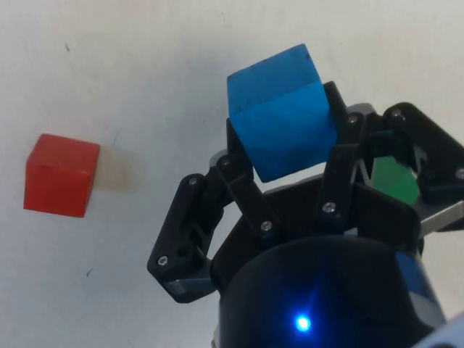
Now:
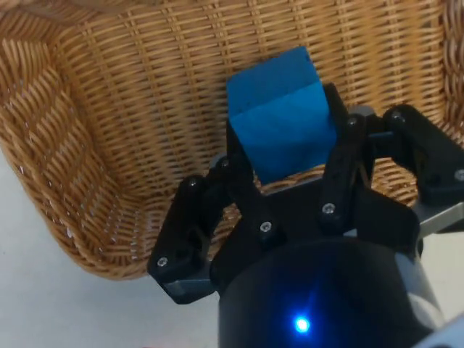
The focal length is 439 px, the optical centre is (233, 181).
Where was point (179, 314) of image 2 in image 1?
[81, 83]
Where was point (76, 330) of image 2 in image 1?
out of view
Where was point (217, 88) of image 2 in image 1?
out of view
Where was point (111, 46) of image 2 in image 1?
out of view
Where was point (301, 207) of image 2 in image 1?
moved
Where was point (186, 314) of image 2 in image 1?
[90, 84]
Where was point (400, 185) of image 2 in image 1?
out of view
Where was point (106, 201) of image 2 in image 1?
out of view
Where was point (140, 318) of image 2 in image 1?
[35, 87]
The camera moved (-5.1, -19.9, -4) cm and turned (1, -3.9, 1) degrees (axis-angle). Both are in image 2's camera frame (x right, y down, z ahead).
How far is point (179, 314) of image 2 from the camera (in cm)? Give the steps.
Match in image 1: (81, 83)
Lens distortion: small
Corrected for the turn = (81, 83) rotated by (-1, 3.9, -1) degrees = (113, 95)
Parallax in y = 95 - 314 = -219 px
Pixels from centre = 95 - 181 = -86 px
Depth = (focal length × move down - pixels from centre × move ahead) / parallax = (439 × (-19.9) - (-86) × (-4)) / (-219) = (-8736.1 - 344) / (-219) = -9080.1 / (-219) = 41.5 cm
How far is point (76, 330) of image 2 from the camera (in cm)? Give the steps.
Match in image 1: out of view, so can't triangulate
Depth by eye ≈ 42.5 cm
